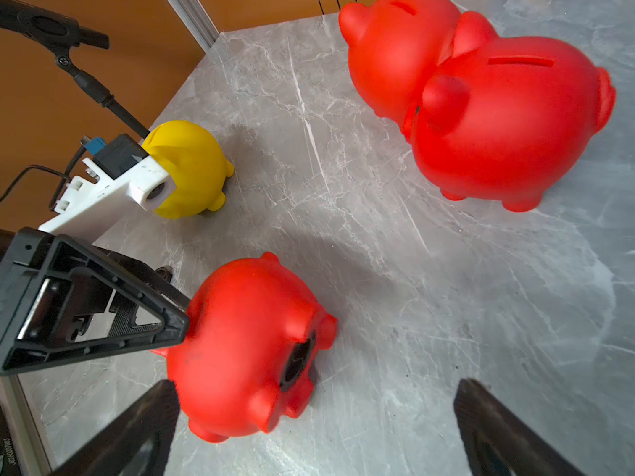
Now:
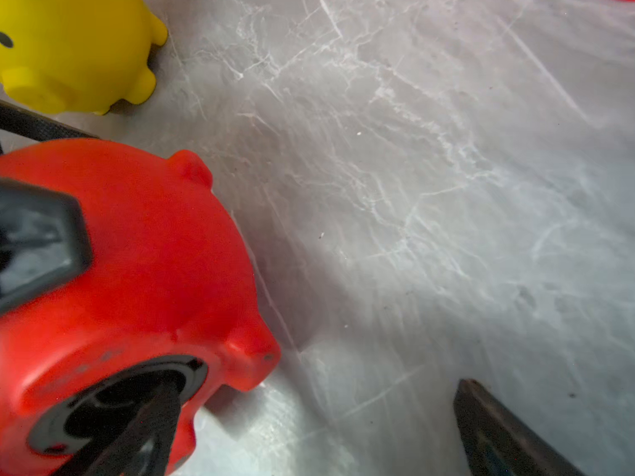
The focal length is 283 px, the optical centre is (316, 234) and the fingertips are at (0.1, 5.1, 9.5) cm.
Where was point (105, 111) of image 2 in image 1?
[194, 214]
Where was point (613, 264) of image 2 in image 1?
[429, 319]
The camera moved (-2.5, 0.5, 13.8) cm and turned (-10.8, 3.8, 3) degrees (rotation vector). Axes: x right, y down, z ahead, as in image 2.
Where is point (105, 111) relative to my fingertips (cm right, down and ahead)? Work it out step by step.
Same point in image 1: (194, 214)
Lens distortion: small
Corrected for the turn = (194, 214) rotated by (10.8, -3.8, -3) degrees = (164, 165)
Parallax in x = 164 - 105 = 59 px
Pixels from centre = 164 - 316 = -152 px
Depth = (focal length * move right - pixels from centre * move ahead) / parallax = (283 * (-2.5) - (-152) * 13.8) / 59 = (-707.5 - (-2097.6)) / 59 = 1390.1 / 59 = 23.6 cm
Right of the camera ~ -17.6 cm
Down from the camera ~ -9.5 cm
From the fingertips = (right, down, depth) - fingertips = (-17.6, -9.5, 23.6) - (0.1, 5.1, 9.5) = (-17.7, -14.6, 14.1) cm
Would the fingertips close on that exact spot? no
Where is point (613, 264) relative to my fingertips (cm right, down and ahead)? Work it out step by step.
Same point in image 1: (429, 319)
Lens distortion: small
Corrected for the turn = (429, 319) rotated by (10.8, -3.8, -3) degrees = (407, 257)
Parallax in x = 407 - 613 = -206 px
Pixels from centre = 407 - 316 = 91 px
Depth = (focal length * move right - pixels from centre * move ahead) / parallax = (283 * (-2.5) - 91 * 13.8) / (-206) = (-707.5 - 1255.8) / (-206) = -1963.3 / (-206) = 9.5 cm
Right of the camera = (x - centre x) * depth / focal length = (613 - 316) * 9.5 / 283 = 10.0 cm
Down from the camera = (y - centre y) * depth / focal length = (264 - 234) * 9.5 / 283 = 1.0 cm
From the fingertips = (right, down, depth) - fingertips = (10.0, 1.0, 9.5) - (0.1, 5.1, 9.5) = (9.9, -4.1, 0.0) cm
Would the fingertips close on that exact spot? no
